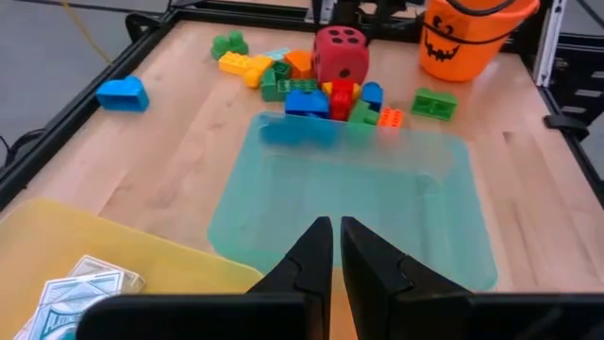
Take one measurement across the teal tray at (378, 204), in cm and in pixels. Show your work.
Real size ≈ 28.4 cm
Opposite edges: (225, 189), (482, 209)
Size in the image = √((482 − 225)² + (209 − 189)²) = 258 px
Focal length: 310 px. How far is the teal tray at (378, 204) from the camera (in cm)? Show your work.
Depth = focal length × real size ÷ size in the image = 310 × 28.4 ÷ 258 = 34.1 cm
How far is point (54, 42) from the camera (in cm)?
225.1
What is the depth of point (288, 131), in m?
0.409
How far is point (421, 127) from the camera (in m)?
0.466
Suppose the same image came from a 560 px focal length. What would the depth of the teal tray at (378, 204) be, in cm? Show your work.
Depth = focal length × real size ÷ size in the image = 560 × 28.4 ÷ 258 = 61.6 cm
